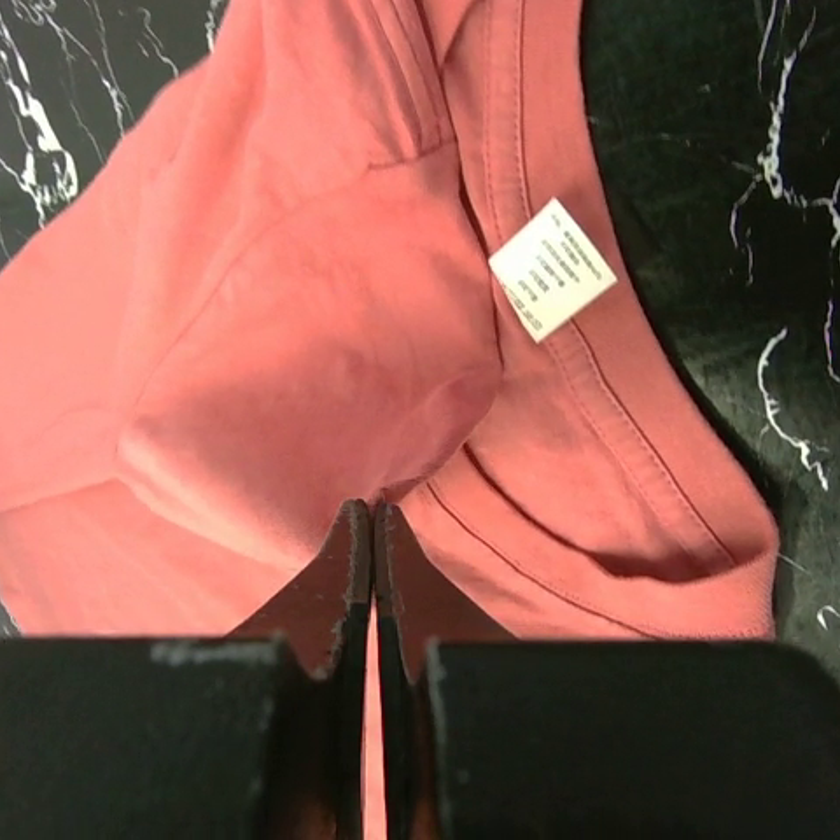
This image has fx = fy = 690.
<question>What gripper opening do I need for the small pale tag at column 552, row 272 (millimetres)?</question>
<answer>roughly 26mm</answer>
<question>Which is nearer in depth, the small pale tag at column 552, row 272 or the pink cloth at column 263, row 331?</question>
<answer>The small pale tag.</answer>
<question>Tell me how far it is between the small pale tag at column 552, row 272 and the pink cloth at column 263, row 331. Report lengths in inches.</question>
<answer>The distance is about 3.6in.</answer>
